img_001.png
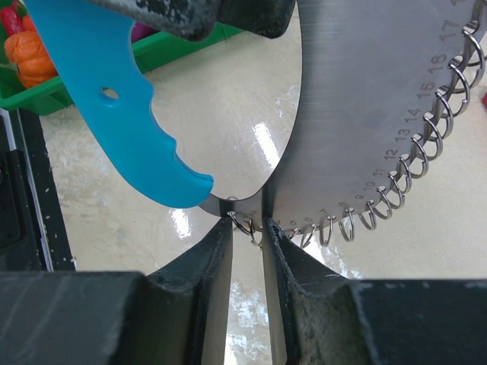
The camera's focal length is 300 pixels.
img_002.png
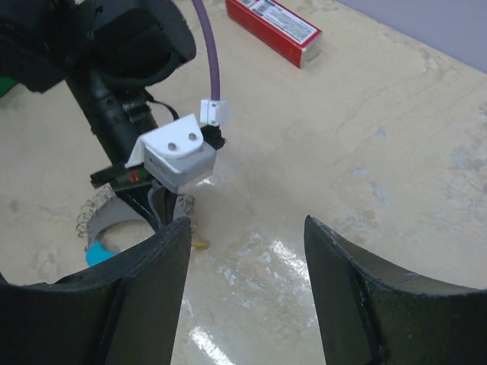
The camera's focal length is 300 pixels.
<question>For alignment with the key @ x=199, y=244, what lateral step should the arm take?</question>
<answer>Left: 0.07 meters.</answer>
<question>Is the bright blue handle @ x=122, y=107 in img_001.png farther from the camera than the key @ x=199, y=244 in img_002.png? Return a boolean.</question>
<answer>False</answer>
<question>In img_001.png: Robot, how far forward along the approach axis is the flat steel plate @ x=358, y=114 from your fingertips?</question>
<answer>0.01 meters.</answer>
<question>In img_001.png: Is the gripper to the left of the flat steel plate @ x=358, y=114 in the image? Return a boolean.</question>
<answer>True</answer>
